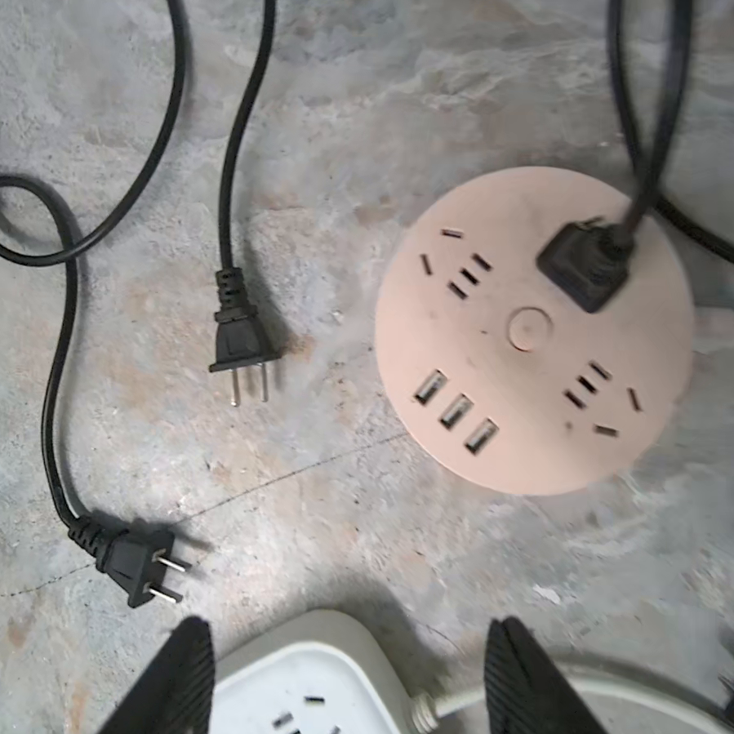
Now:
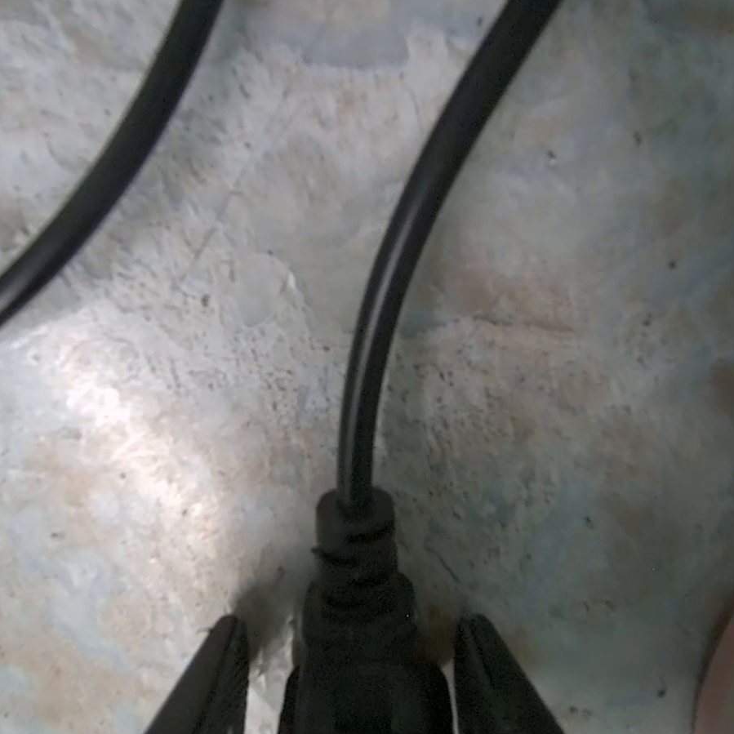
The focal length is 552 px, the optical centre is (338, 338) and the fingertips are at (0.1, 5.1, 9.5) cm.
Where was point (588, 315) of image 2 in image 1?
[306, 200]
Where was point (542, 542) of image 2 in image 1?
[308, 290]
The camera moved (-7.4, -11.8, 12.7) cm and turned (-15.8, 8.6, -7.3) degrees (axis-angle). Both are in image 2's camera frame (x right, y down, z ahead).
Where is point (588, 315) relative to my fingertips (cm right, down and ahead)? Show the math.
Same point in image 1: (306, 200)
Lens distortion: small
Corrected for the turn = (306, 200) rotated by (15.8, -8.6, 7.3) degrees = (243, 8)
Shift in x = 243 - 588 = -345 px
Pixels from centre = 243 - 338 = -95 px
Depth = (focal length × move right - pixels from centre × move ahead) / shift = (552 × (-7.4) - (-95) × 12.7) / (-345) = (-4084.8 - (-1206.5)) / (-345) = -2878.3 / (-345) = 8.3 cm
Right of the camera = (x - centre x) × depth / focal length = (588 - 338) × 8.3 / 552 = 3.8 cm
Down from the camera = (y - centre y) × depth / focal length = (315 - 338) × 8.3 / 552 = -0.3 cm
From the fingertips = (right, down, depth) - fingertips = (3.8, -0.3, 8.3) - (0.1, 5.1, 9.5) = (3.7, -5.4, -1.2) cm
Between the fingers? no
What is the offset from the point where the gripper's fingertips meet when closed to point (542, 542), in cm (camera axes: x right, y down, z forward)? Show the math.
Same point in image 1: (308, 290)
Lens distortion: small
Corrected for the turn = (308, 290) rotated by (15.8, -8.6, 7.3) degrees = (236, 117)
Shift in y = 117 - 542 = -425 px
Pixels from centre = 117 - 338 = -221 px
Depth = (focal length × move down - pixels from centre × move ahead) / shift = (552 × (-11.8) - (-221) × 12.7) / (-425) = (-6513.6 - (-2806.7)) / (-425) = -3706.9 / (-425) = 8.7 cm
Right of the camera ≈ 3.2 cm
Down from the camera ≈ 3.0 cm
From the fingertips = (right, down, depth) - fingertips = (3.2, 3.0, 8.7) - (0.1, 5.1, 9.5) = (3.1, -2.1, -0.8) cm
Between the fingers? no
